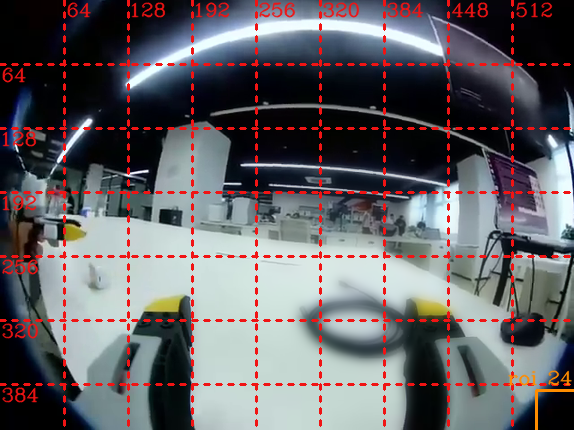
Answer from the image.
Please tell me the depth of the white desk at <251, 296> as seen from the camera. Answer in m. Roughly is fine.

0.3

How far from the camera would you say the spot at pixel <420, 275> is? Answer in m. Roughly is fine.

0.5

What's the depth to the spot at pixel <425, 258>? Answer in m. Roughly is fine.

2.6

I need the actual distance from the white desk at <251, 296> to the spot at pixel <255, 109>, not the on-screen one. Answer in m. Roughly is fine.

3.3

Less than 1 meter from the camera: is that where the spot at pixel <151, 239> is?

Yes.

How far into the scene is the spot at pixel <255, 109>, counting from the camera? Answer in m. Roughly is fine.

2.8

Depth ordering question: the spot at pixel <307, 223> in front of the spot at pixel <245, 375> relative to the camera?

No.

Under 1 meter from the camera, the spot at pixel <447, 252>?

No.

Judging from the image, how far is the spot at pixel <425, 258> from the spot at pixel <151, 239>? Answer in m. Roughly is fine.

3.4

